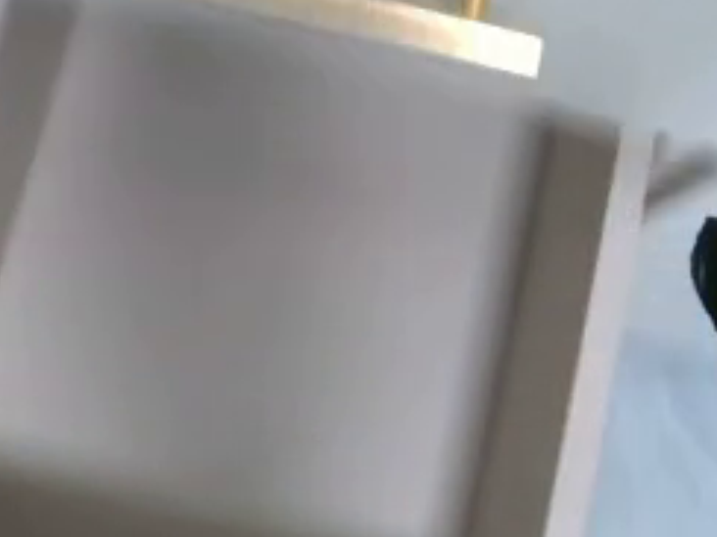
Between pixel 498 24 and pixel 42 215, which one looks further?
pixel 42 215

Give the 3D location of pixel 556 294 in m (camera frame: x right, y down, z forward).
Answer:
(0.103, 0.014, 0.519)

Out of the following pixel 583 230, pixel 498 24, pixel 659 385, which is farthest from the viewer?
pixel 659 385

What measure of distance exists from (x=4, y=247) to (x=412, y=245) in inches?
9.43

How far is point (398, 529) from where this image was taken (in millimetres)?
562

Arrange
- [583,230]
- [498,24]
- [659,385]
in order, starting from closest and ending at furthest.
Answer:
1. [498,24]
2. [583,230]
3. [659,385]

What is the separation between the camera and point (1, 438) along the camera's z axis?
55.0cm

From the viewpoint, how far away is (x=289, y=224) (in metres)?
0.579

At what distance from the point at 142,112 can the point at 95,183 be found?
0.051 m

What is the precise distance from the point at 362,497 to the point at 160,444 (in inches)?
4.80

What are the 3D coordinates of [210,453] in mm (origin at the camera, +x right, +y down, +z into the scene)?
(-88, 108, 558)

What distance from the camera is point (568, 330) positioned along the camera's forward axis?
48.3cm

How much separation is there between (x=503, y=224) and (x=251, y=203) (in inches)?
6.00

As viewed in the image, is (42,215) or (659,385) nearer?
(42,215)

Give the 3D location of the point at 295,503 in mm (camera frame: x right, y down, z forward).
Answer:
(-38, 136, 559)

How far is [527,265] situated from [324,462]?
0.167m

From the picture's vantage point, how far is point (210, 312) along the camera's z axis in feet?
1.862

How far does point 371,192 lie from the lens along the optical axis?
584 millimetres

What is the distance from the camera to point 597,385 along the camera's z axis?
45.4cm

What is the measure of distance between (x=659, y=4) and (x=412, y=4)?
8.1 centimetres

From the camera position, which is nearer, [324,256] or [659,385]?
[324,256]

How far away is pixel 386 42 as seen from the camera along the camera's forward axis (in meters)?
0.356

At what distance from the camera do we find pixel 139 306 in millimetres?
563
